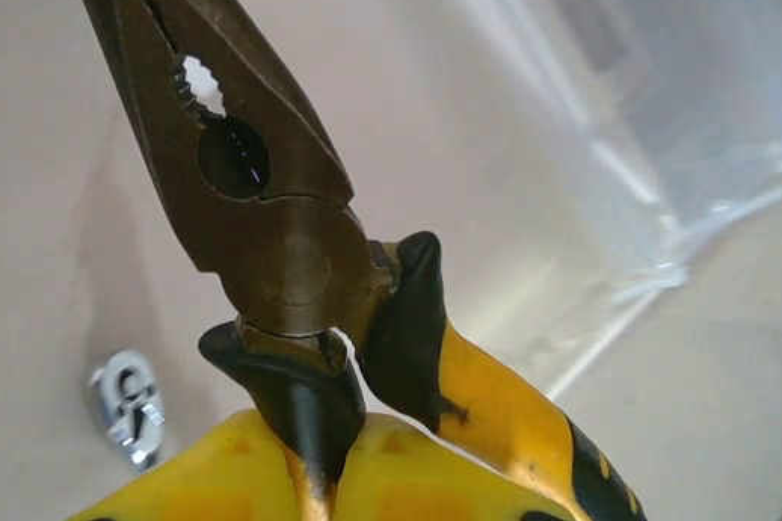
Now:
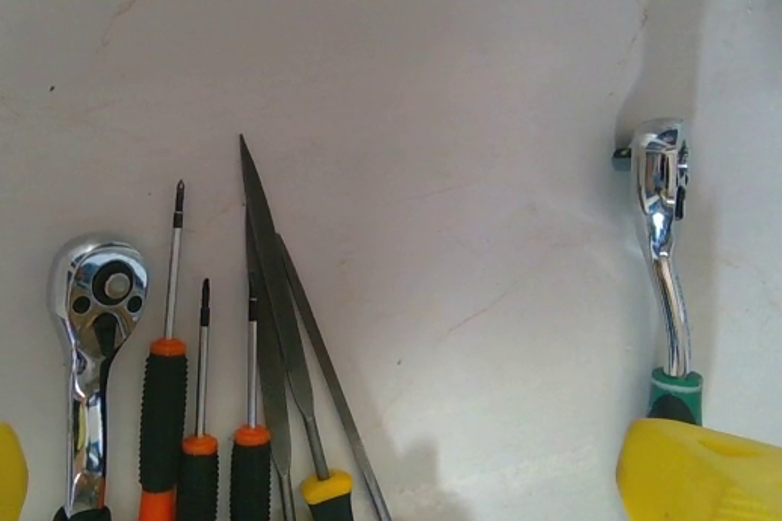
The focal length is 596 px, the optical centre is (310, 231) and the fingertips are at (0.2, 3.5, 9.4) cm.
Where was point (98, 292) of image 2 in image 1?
out of view
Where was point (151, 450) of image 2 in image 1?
out of view
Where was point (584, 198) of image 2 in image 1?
[77, 430]
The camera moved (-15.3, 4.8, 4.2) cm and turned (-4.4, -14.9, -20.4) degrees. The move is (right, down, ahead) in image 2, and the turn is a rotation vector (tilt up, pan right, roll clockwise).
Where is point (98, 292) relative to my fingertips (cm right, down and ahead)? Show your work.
Same point in image 1: out of view, so can't triangulate
Depth: about 16.9 cm
Right of the camera = (x - centre x) * depth / focal length = (98 - 310) * 16.9 / 596 = -6.0 cm
Down from the camera = (y - centre y) * depth / focal length = (292 - 231) * 16.9 / 596 = 1.7 cm
From the fingertips = (right, down, depth) - fingertips = (-6.0, 1.7, 16.9) - (0.2, 3.5, 9.4) = (-6.2, -1.8, 7.5) cm
If I closed now, would that point be between the fingertips? no
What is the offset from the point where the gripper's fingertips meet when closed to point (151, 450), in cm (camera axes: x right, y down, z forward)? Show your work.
Same point in image 1: out of view, so can't triangulate
Depth: about 18.1 cm
Right of the camera = (x - centre x) * depth / focal length = (151 - 310) * 18.1 / 596 = -4.8 cm
Down from the camera = (y - centre y) * depth / focal length = (450 - 231) * 18.1 / 596 = 6.7 cm
From the fingertips = (right, down, depth) - fingertips = (-4.8, 6.7, 18.1) - (0.2, 3.5, 9.4) = (-5.0, 3.2, 8.7) cm
If I closed now, would that point be between the fingertips? no
